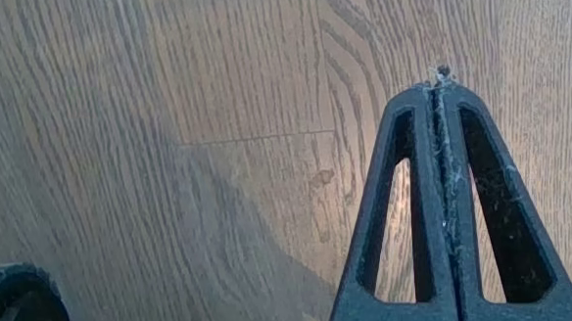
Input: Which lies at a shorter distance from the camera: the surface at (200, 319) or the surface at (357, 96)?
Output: The surface at (357, 96)
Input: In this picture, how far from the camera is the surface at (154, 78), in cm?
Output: 48.4 cm
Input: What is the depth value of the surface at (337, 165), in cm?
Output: 49.2 cm
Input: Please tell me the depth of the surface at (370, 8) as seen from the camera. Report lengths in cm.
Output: 43.5 cm
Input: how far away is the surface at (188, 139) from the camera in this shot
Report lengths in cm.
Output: 50.2 cm
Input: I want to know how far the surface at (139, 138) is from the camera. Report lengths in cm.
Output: 50.8 cm
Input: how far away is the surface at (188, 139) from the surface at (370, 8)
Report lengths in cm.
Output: 17.5 cm
